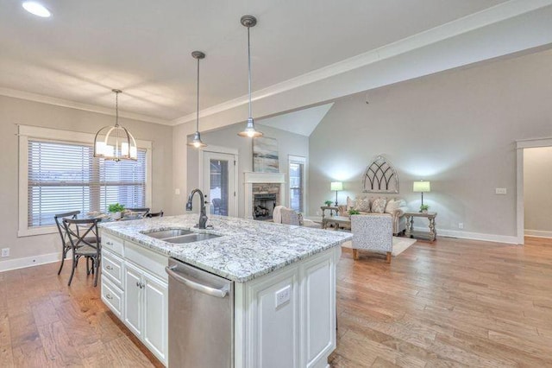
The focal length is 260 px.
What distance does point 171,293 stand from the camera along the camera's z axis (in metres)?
1.63

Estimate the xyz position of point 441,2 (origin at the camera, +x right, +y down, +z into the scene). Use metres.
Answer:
(1.24, -1.37, 1.97)

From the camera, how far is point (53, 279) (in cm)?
354

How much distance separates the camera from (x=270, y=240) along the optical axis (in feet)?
6.40

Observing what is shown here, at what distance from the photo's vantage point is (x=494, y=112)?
5613 mm

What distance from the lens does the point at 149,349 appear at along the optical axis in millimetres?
1926

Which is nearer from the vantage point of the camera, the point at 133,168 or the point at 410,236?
the point at 133,168

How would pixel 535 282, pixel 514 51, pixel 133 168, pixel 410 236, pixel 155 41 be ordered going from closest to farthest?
pixel 514 51
pixel 155 41
pixel 535 282
pixel 133 168
pixel 410 236

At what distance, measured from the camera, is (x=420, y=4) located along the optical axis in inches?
78.4

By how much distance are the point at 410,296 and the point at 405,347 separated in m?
1.05

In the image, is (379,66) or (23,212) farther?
(23,212)

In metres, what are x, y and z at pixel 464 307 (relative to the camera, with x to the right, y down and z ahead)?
(2.00, 1.30, 2.77)

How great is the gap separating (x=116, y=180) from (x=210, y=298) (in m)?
4.47

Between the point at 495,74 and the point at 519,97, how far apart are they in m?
0.66

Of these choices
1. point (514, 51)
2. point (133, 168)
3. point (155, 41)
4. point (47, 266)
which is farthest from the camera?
point (133, 168)

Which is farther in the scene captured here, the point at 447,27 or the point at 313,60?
the point at 313,60

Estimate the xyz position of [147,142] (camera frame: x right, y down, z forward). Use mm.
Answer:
(-2592, -846, 5289)

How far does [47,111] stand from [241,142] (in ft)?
12.2

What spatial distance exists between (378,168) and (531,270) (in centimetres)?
403

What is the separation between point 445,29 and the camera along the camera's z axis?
2244mm

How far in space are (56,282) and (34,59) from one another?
8.95 ft

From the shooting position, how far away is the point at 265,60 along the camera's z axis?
2920mm

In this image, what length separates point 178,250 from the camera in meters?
1.67
